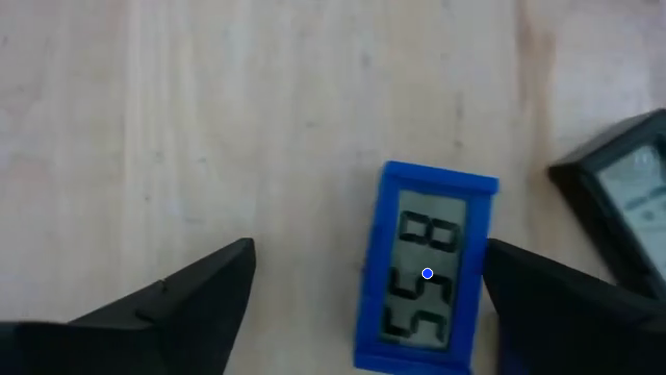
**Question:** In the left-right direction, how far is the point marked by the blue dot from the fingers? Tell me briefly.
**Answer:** Just about 19 mm right.

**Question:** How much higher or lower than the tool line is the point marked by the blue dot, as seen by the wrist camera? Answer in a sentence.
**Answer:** It's 5 mm down.

